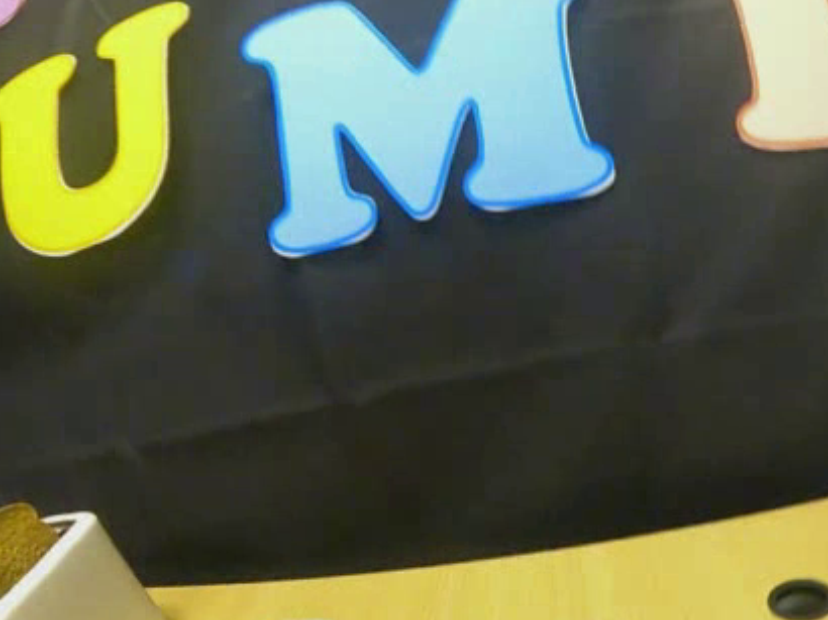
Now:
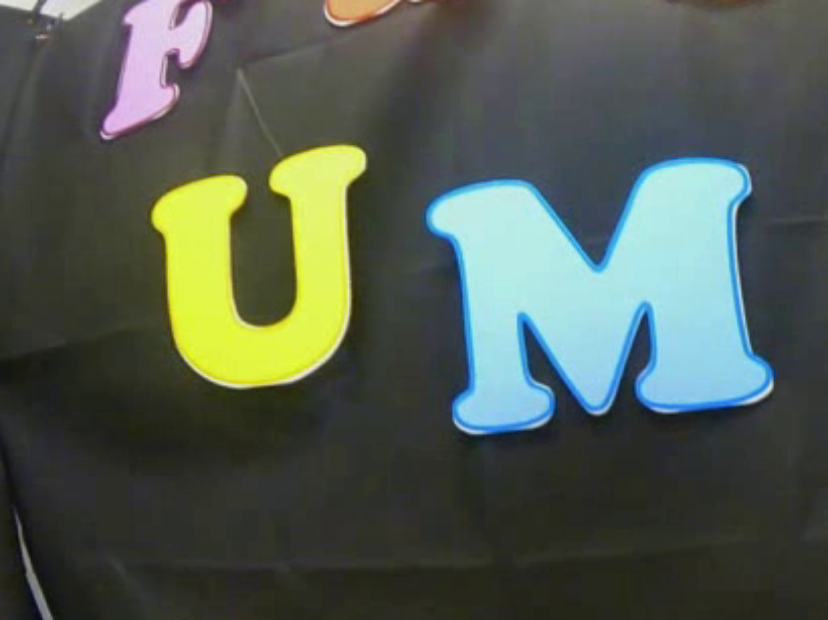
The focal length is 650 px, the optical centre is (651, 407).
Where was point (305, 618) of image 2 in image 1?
[151, 500]
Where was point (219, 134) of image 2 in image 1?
[57, 23]
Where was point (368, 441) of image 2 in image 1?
[195, 292]
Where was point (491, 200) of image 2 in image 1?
[308, 22]
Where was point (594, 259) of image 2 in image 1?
[414, 62]
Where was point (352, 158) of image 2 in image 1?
[175, 12]
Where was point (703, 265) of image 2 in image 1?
[532, 58]
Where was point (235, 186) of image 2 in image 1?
[65, 62]
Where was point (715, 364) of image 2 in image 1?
[550, 155]
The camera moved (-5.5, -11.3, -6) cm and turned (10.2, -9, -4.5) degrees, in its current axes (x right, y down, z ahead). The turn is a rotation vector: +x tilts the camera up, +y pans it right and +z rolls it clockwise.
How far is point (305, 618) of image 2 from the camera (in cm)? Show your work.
In image 1: (151, 500)
Lens distortion: too large to triangulate
Estimated depth ≈ 70.4 cm
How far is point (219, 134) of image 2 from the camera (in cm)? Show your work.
In image 1: (57, 23)
Lens distortion: too large to triangulate
Estimated depth ≈ 65.2 cm
